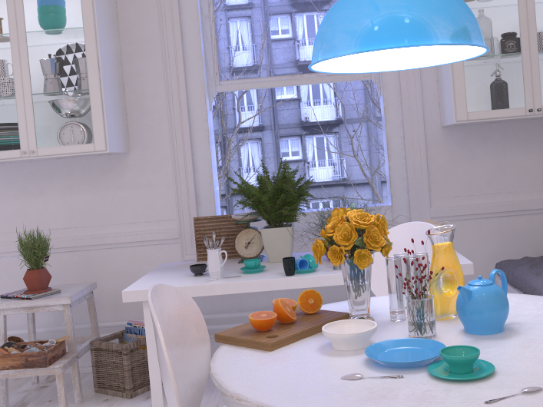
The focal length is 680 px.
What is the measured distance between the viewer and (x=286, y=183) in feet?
10.8

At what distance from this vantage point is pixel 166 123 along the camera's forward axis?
3947 mm

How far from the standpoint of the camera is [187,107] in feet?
13.0

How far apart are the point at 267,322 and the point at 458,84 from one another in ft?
6.66

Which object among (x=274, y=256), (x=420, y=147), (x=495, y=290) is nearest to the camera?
(x=495, y=290)

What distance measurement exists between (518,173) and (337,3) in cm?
221

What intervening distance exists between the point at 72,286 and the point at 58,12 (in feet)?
4.74

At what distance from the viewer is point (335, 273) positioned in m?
2.93

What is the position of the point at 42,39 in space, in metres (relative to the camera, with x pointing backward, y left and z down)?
(-3.56, 1.18, -0.85)

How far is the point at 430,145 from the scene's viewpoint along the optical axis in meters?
3.85

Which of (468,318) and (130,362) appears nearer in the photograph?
(468,318)

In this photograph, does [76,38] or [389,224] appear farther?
[389,224]

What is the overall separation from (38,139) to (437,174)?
218cm

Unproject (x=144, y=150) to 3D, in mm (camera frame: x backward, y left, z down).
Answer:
(-3969, 728, -309)

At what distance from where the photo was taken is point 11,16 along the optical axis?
356 cm

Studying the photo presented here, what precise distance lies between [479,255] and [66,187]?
2.42m

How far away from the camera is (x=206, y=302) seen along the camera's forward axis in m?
4.01

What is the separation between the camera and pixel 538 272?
10.4ft

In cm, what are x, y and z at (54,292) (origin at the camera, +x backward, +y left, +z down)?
(-358, 111, 46)

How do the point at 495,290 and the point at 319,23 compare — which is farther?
the point at 319,23

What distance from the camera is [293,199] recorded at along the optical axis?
11.0 feet

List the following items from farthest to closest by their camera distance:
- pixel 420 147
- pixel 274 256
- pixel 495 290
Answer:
pixel 420 147 > pixel 274 256 > pixel 495 290

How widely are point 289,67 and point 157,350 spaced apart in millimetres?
2692
